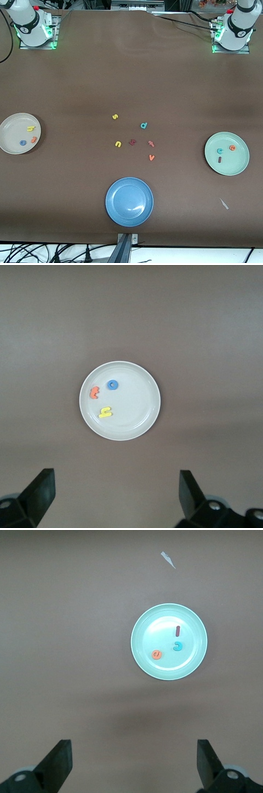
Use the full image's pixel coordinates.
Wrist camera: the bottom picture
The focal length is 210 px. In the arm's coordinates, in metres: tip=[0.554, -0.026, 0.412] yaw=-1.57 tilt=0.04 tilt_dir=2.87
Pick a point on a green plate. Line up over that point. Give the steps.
Green plate: at (145, 662)
Where the gripper would land: (146, 667)
Offset right in the picture ~ -0.001 m
Offset up in the picture ~ 0.014 m
Picture right, in the arm's axes = (cos(yaw), sin(yaw)) = (cos(-1.57), sin(-1.57)) = (0.001, -1.000)
Picture up, in the arm's axes = (-sin(yaw), cos(yaw)) = (1.000, 0.001)
Move = offset right * picture right + offset up * picture up = -0.001 * (0.001, -1.000) + 0.014 * (1.000, 0.001) = (0.014, 0.001) m
New position = tip + move = (0.554, -0.026) + (0.014, 0.001) = (0.568, -0.025) m
Distance to move = sqrt(0.014**2 + 0.001**2) = 0.014 m
Lined up before moving (within 0.02 m)? 0.014 < 0.02, so yes
